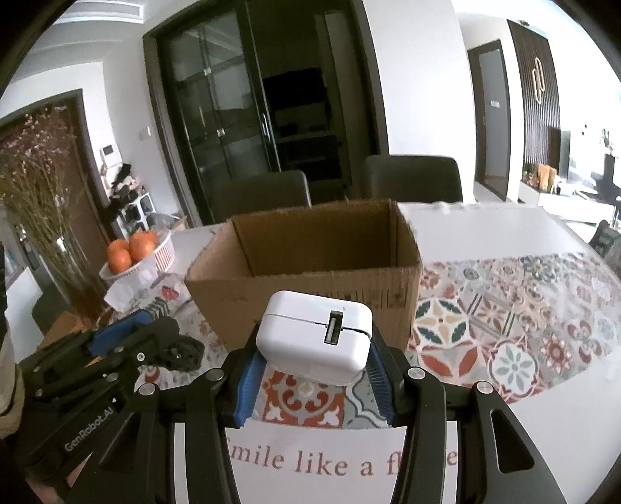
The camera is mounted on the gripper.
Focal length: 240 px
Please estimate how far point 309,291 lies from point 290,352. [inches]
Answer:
That's roughly 4.7 in.
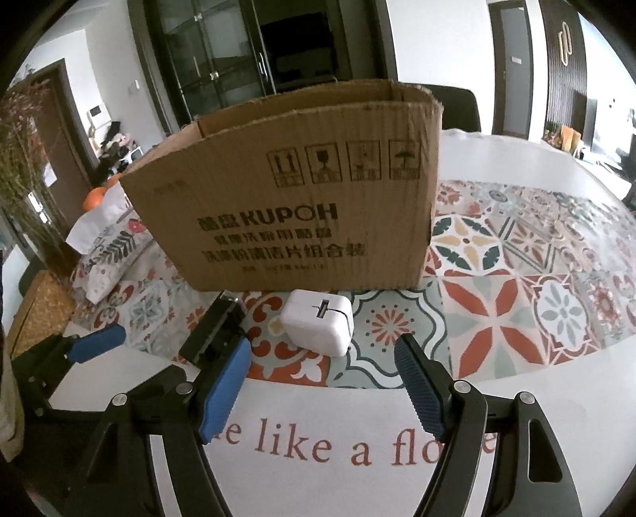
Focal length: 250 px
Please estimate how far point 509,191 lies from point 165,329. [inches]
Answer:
That's roughly 19.2 in.
